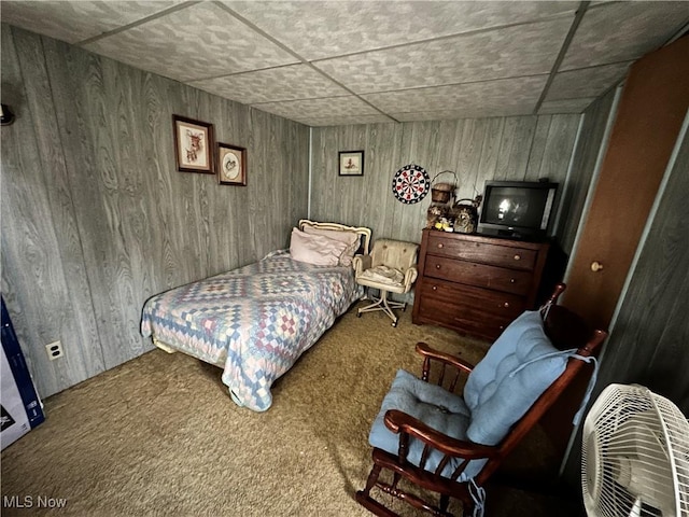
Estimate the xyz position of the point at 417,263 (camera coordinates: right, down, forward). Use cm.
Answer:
(85, 6, 308)

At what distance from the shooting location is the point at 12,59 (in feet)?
4.62

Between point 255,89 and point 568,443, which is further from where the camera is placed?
point 255,89

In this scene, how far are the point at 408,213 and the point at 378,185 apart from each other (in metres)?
0.52

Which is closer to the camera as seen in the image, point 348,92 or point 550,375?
point 550,375

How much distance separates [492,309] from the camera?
258cm

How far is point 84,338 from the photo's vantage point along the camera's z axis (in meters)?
1.88

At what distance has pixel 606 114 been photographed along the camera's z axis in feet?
6.18

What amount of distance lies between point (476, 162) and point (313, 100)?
1.82 metres

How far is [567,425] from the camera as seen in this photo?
1.49m

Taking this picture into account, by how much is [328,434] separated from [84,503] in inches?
46.5

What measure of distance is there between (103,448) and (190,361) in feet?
2.47

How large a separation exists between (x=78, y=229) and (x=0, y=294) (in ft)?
1.70

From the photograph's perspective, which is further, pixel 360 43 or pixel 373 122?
pixel 373 122

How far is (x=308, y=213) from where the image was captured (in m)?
3.89

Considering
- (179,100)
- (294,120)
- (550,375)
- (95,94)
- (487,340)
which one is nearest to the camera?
(550,375)

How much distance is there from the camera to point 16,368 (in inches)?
57.9

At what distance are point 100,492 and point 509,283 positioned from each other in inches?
122

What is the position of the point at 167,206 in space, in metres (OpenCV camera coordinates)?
(-1.49, -0.44, 2.22)

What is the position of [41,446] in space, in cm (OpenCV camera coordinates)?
(-168, 104, 147)

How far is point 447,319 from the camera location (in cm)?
281

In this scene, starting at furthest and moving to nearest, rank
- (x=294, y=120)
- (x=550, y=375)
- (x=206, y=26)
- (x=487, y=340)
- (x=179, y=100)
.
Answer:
(x=294, y=120) → (x=487, y=340) → (x=179, y=100) → (x=206, y=26) → (x=550, y=375)

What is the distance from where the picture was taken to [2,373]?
1.40 metres
